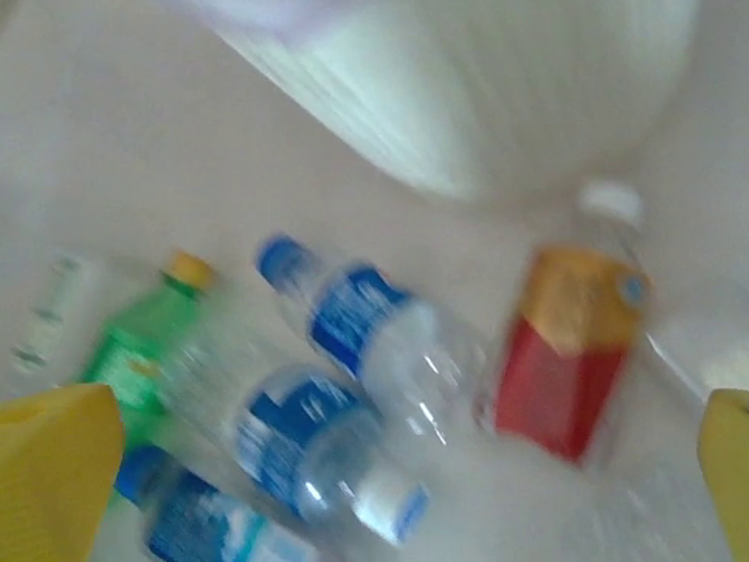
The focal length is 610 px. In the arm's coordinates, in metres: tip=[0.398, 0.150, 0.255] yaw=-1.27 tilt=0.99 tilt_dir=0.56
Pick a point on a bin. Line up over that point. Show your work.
Bin: at (529, 30)
Where the gripper would land: (589, 482)
Offset right in the image ≈ 0.017 m (as if seen from straight overhead; perspective puts the point's pixel left of the landing spot)
Offset up in the image ≈ 0.131 m
Image right, in the arm's axes = (cos(yaw), sin(yaw)) = (cos(-1.27), sin(-1.27)) = (0.296, -0.955)
Image up, in the arm's axes = (-sin(yaw), cos(yaw)) = (0.955, 0.296)
Move = offset right · image right + offset up · image up = 0.017 · (0.296, -0.955) + 0.131 · (0.955, 0.296) = (0.130, 0.023) m
Goal = tip + move = (0.398, 0.150) + (0.130, 0.023) = (0.528, 0.173) m
Distance to move = √(0.130² + 0.023²) = 0.132 m
Lined up to begin with (within 0.02 m)? 0.132 ≥ 0.02, so no
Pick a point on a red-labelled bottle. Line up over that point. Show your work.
Red-labelled bottle: at (568, 339)
Where the gripper would land: (589, 482)
Offset right in the image ≈ 0.005 m (as if seen from straight overhead; perspective puts the point's pixel left of the landing spot)
Offset up in the image ≈ 0.054 m
Image right, in the arm's axes = (cos(yaw), sin(yaw)) = (cos(-1.27), sin(-1.27)) = (0.296, -0.955)
Image up, in the arm's axes = (-sin(yaw), cos(yaw)) = (0.955, 0.296)
Move = offset right · image right + offset up · image up = 0.005 · (0.296, -0.955) + 0.054 · (0.955, 0.296) = (0.053, 0.011) m
Goal = tip + move = (0.398, 0.150) + (0.053, 0.011) = (0.451, 0.161) m
Distance to move = √(0.053² + 0.011²) = 0.054 m
Lined up to begin with (within 0.02 m)? 0.054 ≥ 0.02, so no
